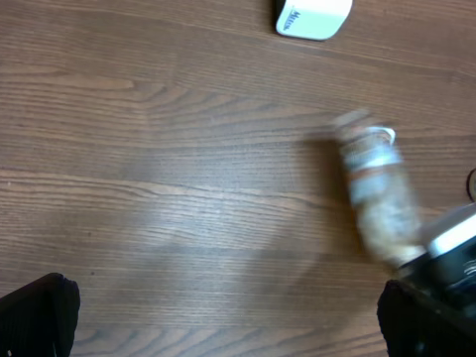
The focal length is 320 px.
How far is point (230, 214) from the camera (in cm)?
39.1
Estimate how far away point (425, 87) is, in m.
0.494
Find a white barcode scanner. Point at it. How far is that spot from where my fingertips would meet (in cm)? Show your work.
Where the fingertips would meet: pixel (222, 293), depth ≈ 9.5 cm
White barcode scanner: pixel (310, 19), depth ≈ 41.6 cm
Forward = object depth - fingertip depth = 41.6 - 9.5 = 32.1 cm
Right of the fingertips ≈ 11.2 cm
Down from the fingertips ≈ -24.2 cm
Distance = √(forward² + right² + down²) = √(32.1² + 11.2² + (-24.2)²) = 41.7 cm
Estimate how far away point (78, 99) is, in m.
0.371
